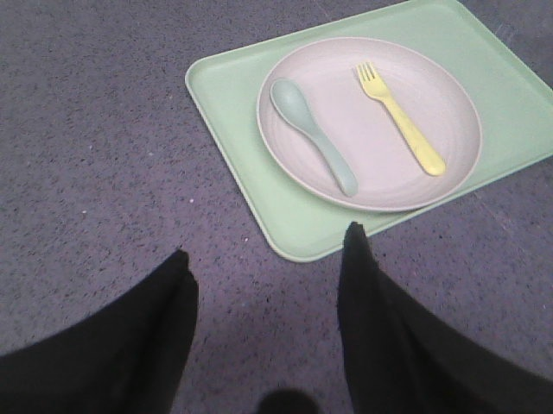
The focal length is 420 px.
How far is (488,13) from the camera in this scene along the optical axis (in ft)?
1.845

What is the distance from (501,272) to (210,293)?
0.832 ft

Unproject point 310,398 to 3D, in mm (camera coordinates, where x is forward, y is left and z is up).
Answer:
(316, -25, -156)

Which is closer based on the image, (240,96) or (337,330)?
(337,330)

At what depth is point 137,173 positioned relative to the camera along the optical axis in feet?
1.337

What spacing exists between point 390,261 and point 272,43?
0.284 m

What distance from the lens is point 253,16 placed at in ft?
1.761

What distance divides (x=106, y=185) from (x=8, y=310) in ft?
0.421

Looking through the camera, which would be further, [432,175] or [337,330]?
[432,175]

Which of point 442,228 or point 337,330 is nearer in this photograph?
point 337,330

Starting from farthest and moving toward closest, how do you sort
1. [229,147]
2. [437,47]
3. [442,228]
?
[437,47] > [229,147] > [442,228]

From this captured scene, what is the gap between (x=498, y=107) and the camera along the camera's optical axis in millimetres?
474

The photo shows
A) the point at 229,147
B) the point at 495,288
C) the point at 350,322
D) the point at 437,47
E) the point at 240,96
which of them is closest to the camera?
the point at 350,322

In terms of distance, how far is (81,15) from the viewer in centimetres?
52.1

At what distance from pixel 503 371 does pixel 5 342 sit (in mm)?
364

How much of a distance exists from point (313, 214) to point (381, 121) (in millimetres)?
139

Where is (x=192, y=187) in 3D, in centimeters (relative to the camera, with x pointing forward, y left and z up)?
(40.2, 8.1, 0.0)

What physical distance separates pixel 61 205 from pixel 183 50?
22.6 cm

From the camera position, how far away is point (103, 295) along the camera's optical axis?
0.346 meters

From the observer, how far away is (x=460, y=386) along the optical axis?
0.209 feet

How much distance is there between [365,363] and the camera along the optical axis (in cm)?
9.8

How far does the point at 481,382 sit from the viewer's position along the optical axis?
0.064 meters

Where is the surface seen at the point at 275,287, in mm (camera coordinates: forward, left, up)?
(357, 2, -84)
